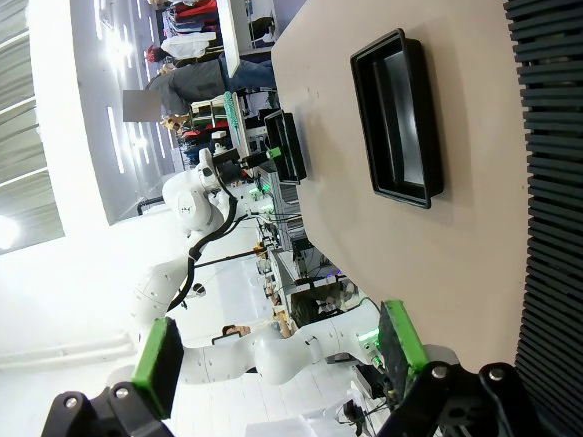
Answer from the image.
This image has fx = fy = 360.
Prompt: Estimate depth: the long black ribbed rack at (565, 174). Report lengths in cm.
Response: 18.6 cm

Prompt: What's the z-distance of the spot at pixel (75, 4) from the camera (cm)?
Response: 326.7 cm

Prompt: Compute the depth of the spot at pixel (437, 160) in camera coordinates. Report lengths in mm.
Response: 358 mm

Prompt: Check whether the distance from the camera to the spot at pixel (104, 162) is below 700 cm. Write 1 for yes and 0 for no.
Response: 1

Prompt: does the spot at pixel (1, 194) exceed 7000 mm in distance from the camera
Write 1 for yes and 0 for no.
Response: 0

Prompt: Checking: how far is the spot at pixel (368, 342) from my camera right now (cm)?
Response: 99.5 cm

